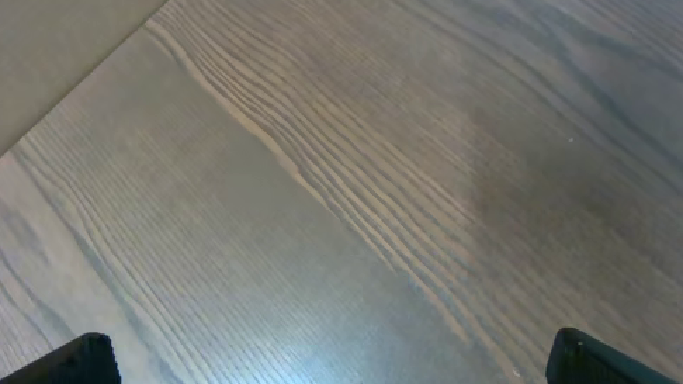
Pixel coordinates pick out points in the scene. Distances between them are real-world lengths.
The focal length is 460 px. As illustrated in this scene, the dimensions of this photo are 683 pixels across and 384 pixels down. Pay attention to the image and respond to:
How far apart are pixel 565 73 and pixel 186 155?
0.35m

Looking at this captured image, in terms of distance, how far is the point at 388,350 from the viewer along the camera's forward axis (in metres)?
0.36

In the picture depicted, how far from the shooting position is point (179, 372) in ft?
1.25

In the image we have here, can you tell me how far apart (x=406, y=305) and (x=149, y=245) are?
0.24 metres

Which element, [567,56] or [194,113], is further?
[194,113]

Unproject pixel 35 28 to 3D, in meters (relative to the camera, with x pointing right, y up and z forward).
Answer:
(-0.286, 0.152, 0.410)

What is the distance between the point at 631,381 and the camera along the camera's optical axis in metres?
0.07

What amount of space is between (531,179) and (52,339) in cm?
44.8

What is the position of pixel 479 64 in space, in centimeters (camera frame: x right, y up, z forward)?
(12.5, 11.6, 42.1)

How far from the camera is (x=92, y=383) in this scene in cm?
8.5

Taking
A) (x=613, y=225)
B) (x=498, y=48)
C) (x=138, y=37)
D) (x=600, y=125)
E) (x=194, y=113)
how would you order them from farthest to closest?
(x=138, y=37)
(x=194, y=113)
(x=498, y=48)
(x=600, y=125)
(x=613, y=225)

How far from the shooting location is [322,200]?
1.332ft

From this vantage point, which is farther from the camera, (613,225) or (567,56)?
(567,56)

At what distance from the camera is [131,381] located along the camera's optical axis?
0.38 metres

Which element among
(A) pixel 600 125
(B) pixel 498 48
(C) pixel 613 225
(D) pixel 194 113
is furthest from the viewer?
(D) pixel 194 113

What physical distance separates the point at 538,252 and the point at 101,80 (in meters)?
0.46

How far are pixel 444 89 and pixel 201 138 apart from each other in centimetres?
23.5

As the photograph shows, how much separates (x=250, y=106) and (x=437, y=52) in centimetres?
18.4

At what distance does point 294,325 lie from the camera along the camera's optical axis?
0.38m

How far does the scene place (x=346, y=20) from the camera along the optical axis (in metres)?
0.45

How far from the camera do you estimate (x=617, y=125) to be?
15.26 inches

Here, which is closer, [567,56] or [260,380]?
[260,380]

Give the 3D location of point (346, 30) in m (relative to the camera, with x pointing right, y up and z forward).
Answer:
(0.004, 0.159, 0.451)
